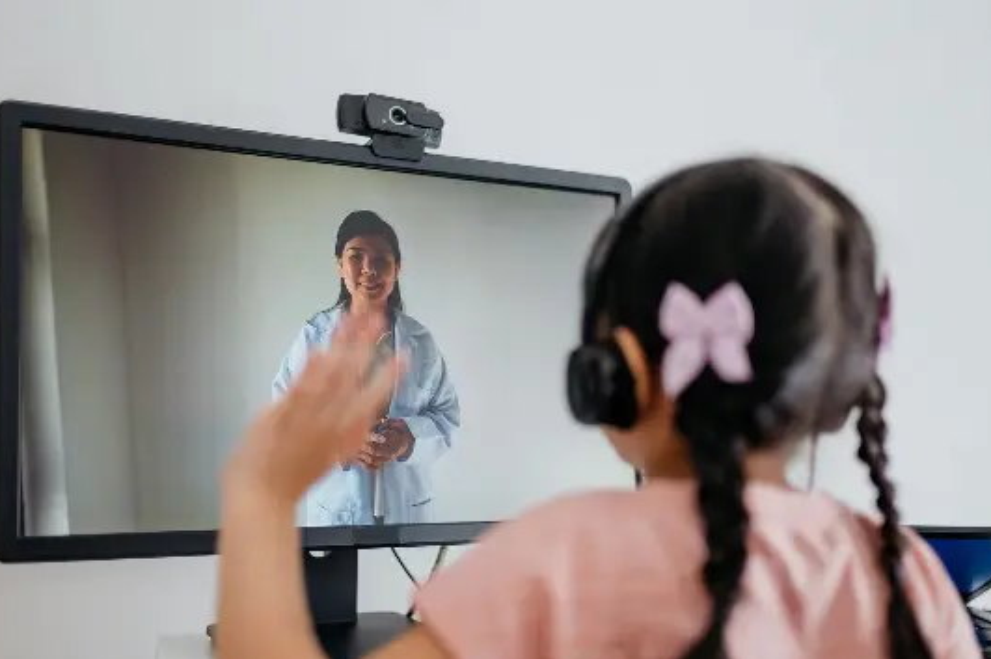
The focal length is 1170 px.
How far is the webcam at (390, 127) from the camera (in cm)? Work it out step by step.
Edges: (337, 117), (441, 137)
Real size: about 8.4 cm
Size in the image = sqrt((441 - 337)^2 + (137 - 117)^2) = 106 px
Distance from the camera = focal length * real size / size in the image = 1170 * 8.4 / 106 = 92.7 cm
